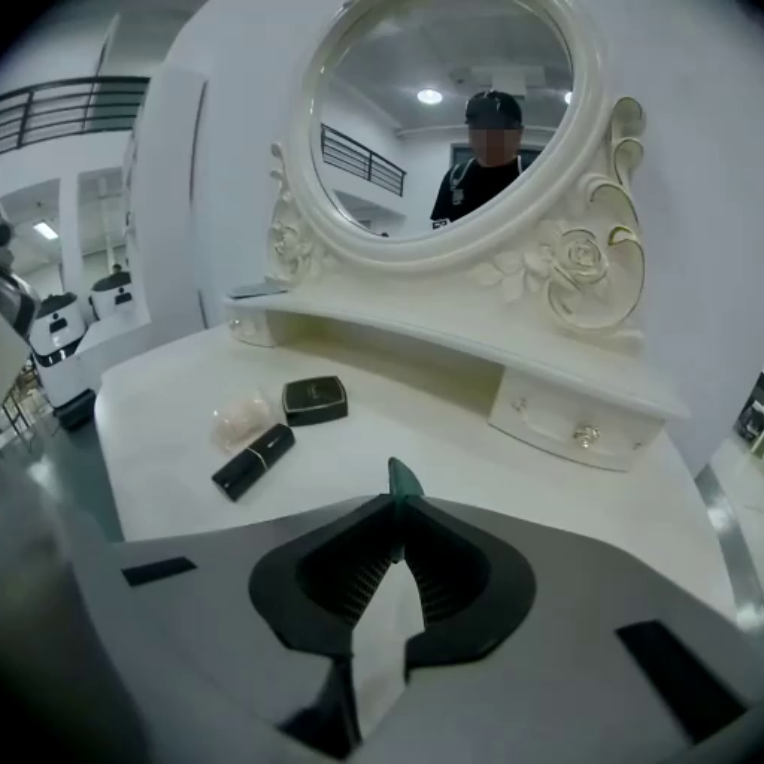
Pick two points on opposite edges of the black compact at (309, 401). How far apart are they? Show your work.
Real size ~ 6.8 cm
Opposite edges: (282, 406), (347, 395)
Apparent size = sqrt((347 - 282)**2 + (406 - 395)**2) = 66 px
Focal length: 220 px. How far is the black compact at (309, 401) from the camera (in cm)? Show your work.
Depth = focal length * real size / apparent size = 220 * 6.8 / 66 = 22.7 cm
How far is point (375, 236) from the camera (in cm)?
31.5
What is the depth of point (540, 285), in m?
0.244
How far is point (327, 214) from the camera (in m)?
0.328
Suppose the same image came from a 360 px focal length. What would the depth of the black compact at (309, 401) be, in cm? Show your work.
Depth = focal length * real size / apparent size = 360 * 6.8 / 66 = 37.1 cm
